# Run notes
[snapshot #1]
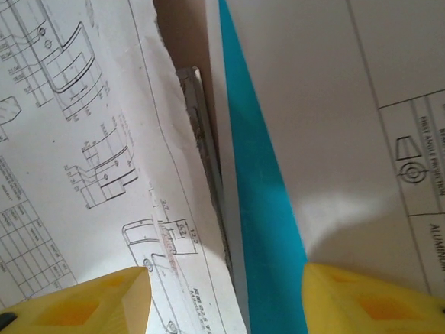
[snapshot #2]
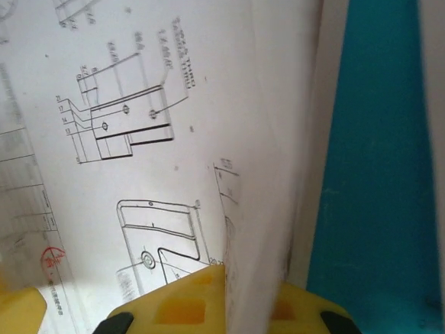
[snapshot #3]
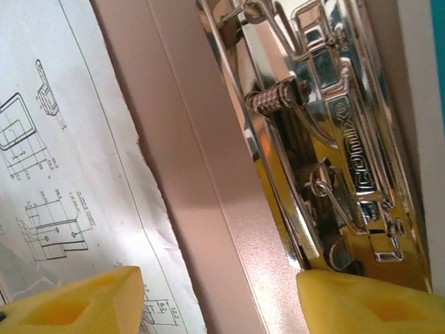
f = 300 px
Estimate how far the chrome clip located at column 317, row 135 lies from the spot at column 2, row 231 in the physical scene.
Around 22.2 cm, point to point.
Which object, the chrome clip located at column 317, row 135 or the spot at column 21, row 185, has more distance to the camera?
The spot at column 21, row 185 is the farther one.
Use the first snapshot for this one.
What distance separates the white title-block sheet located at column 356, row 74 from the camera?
Around 7.5 cm.
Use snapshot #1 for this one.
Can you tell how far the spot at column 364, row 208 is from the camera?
Maybe 8.2 cm.
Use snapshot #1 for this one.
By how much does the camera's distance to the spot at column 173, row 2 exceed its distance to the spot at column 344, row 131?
That's about 2.6 cm.
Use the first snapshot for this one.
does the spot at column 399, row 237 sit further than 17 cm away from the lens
no
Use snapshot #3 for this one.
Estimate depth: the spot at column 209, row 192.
Maybe 10.4 cm.
